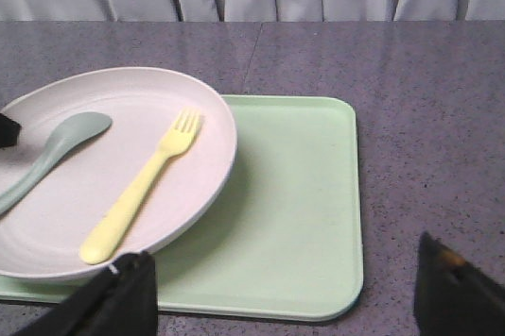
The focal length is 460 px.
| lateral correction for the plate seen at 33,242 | left |
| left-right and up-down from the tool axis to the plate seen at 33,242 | left by 18.9 centimeters; down by 11.9 centimeters |
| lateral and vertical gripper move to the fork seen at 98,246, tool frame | left by 13.3 centimeters; down by 11.3 centimeters |
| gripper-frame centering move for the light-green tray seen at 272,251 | left by 0.5 centimeters; down by 11.7 centimeters |
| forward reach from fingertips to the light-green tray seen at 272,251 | 20.0 centimeters |
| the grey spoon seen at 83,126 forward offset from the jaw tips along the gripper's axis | 33.6 centimeters |
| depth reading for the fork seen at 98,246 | 34.5 centimeters |
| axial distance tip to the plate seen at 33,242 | 21.6 centimeters |
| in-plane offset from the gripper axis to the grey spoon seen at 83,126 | left by 18.9 centimeters; down by 6.2 centimeters |
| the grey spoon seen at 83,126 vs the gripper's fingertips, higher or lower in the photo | higher |
